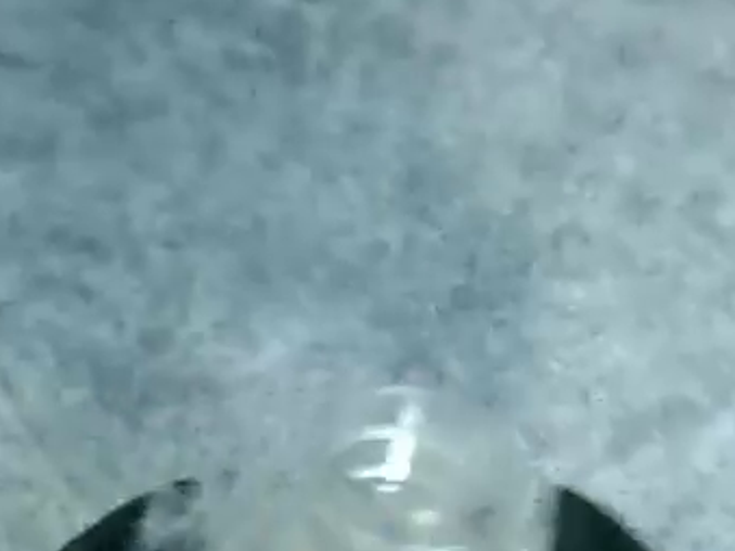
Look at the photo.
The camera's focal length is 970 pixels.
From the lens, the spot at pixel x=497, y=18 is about 117mm away.
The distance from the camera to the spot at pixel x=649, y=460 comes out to 137mm.
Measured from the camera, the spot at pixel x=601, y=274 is 128mm away.
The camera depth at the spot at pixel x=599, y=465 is 136mm.
